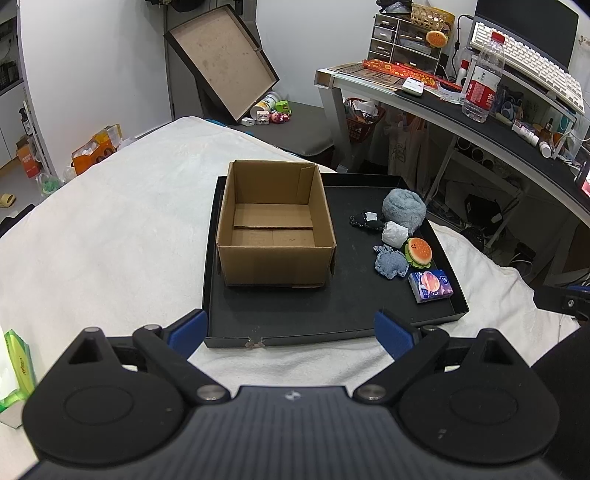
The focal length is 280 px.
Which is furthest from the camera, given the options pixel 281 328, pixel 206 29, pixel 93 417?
pixel 206 29

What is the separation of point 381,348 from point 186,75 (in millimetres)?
1727

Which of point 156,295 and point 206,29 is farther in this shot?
point 206,29

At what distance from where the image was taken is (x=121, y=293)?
0.371 m

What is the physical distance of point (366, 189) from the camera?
0.579m

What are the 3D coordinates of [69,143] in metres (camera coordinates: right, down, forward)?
(-1.244, -0.580, 1.075)

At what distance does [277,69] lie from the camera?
1002 mm

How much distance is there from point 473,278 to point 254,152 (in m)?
0.573

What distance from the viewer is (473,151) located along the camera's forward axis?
0.655m

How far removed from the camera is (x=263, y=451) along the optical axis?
0.041 m

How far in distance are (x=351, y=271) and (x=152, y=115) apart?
1706mm

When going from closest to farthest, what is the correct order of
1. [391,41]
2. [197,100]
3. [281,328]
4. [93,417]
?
[93,417] < [281,328] < [391,41] < [197,100]

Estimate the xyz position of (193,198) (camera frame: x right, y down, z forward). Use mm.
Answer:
(-202, -98, 531)

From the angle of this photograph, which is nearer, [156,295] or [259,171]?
[156,295]

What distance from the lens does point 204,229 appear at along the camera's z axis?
474mm

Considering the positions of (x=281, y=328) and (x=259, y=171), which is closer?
(x=281, y=328)

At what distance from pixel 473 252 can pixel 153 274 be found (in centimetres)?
60.3

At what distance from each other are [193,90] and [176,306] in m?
1.535

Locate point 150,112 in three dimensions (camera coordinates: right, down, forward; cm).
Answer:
(-91.5, -86.7, 145.0)

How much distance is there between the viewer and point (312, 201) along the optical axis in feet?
1.593

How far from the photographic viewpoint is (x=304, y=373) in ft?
1.060

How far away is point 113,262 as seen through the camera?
1.336ft

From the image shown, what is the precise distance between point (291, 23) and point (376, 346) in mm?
1159
